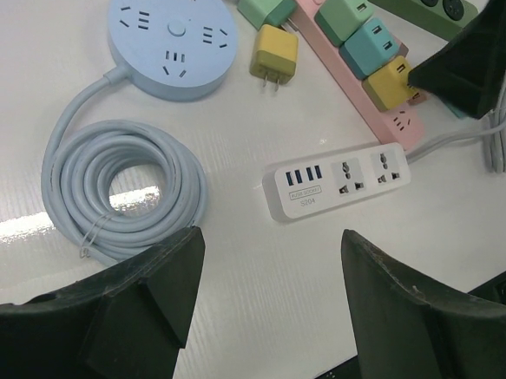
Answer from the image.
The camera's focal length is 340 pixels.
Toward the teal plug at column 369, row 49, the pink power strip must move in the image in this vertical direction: up.
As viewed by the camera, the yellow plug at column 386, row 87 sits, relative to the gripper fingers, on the right.
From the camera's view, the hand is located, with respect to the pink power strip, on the left.
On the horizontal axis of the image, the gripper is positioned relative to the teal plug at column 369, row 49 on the left.
